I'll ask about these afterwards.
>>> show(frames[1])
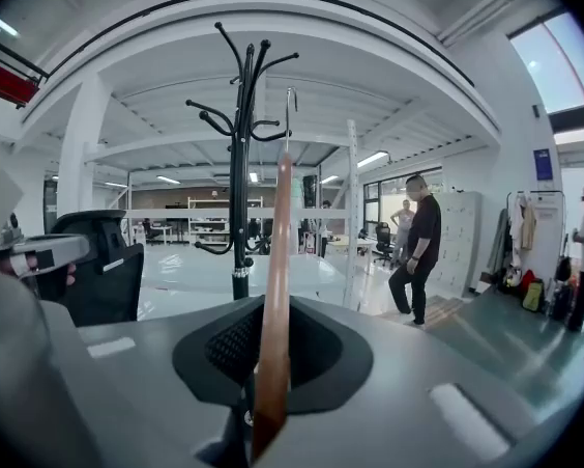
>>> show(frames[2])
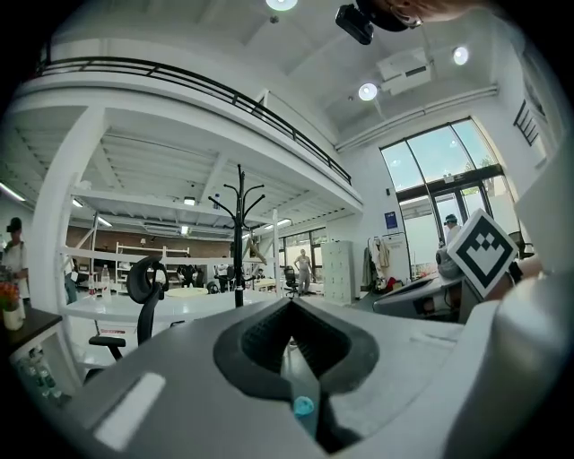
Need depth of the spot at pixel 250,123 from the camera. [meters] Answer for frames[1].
0.35 m
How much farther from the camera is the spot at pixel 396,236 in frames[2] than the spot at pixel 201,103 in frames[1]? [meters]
1.47 m
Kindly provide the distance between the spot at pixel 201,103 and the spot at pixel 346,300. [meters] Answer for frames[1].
2.55 m
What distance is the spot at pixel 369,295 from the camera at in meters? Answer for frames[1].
2.43 m
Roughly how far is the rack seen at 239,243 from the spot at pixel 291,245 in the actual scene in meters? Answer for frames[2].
4.70 m
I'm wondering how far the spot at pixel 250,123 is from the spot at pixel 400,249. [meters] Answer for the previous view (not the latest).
4.29 m
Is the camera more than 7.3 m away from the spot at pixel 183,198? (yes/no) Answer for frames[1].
No
